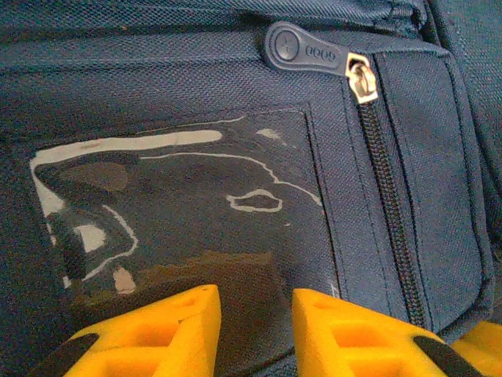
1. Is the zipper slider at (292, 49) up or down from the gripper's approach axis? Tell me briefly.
Go up.
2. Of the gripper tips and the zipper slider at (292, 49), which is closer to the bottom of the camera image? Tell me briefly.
The gripper tips are closer to the bottom edge than the zipper slider at (292, 49).
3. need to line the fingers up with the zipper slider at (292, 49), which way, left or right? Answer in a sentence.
In this image, the zipper slider at (292, 49) sits on the gripper's right.
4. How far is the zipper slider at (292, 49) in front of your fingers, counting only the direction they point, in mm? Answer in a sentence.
The fingertips would draw level with the zipper slider at (292, 49) after a forward move of 56 mm.
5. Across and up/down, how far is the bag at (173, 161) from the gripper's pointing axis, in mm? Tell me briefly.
You'd move 26 mm left and 36 mm up.
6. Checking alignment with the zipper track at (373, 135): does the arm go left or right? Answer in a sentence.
Relative to the end effector, the zipper track at (373, 135) falls on the right.
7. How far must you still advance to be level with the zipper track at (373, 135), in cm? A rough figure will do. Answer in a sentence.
In the pointing direction, the distance still to close between the jaws and the zipper track at (373, 135) is 6 cm.
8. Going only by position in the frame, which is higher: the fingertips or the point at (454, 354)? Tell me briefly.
In the frame, the fingertips appear higher than the point at (454, 354).
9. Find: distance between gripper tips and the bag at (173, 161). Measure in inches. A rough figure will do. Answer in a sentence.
The Euclidean distance from the gripper fingertips to the bag at (173, 161) is 2 in.
